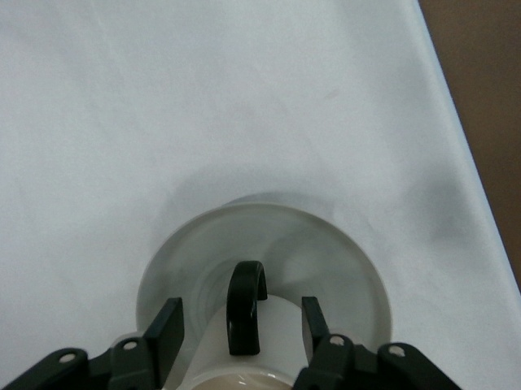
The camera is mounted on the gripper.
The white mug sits 16cm from the camera.
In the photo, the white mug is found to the right of the gripper.
